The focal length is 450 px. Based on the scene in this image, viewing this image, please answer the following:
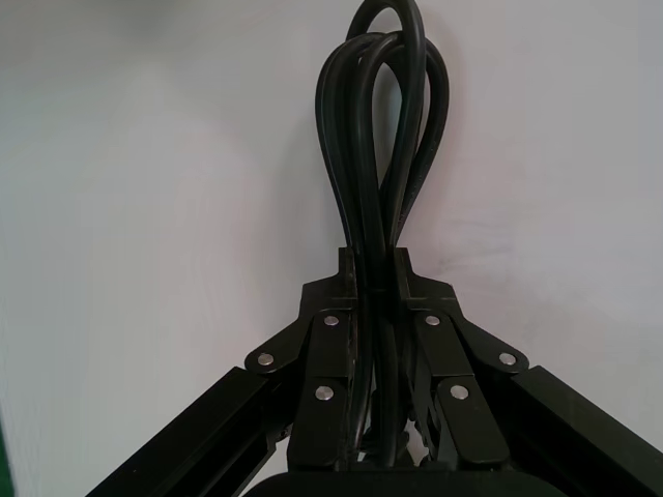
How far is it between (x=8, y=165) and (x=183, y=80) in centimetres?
14.6

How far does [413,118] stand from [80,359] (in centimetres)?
26.8

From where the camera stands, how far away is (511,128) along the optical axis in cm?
16.5

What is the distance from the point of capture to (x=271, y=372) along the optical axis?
0.342ft

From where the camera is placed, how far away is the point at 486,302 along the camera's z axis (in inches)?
7.21

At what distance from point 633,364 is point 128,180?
0.824 feet

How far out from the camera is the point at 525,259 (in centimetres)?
17.3

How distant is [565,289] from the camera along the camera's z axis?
0.558 feet

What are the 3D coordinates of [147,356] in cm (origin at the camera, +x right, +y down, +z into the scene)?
(-10.9, 6.5, 27.2)

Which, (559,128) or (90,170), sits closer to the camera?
(559,128)

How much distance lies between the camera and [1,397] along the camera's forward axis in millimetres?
345

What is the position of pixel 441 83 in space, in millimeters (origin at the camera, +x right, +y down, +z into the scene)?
(39, -59, 159)

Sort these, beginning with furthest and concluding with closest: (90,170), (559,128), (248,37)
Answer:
(90,170) → (248,37) → (559,128)

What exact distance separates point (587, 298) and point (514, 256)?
31 mm

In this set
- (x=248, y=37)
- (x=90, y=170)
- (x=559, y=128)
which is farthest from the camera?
(x=90, y=170)

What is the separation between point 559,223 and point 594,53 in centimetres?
5.9

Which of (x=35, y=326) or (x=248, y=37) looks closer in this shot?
(x=248, y=37)

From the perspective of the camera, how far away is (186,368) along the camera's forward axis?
0.857ft

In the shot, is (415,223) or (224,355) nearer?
(415,223)

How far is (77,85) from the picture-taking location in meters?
0.24

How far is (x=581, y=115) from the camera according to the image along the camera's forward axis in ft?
0.51

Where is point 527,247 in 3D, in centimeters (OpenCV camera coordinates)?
(7.6, 0.0, 17.2)

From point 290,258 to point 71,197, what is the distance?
14.5 cm
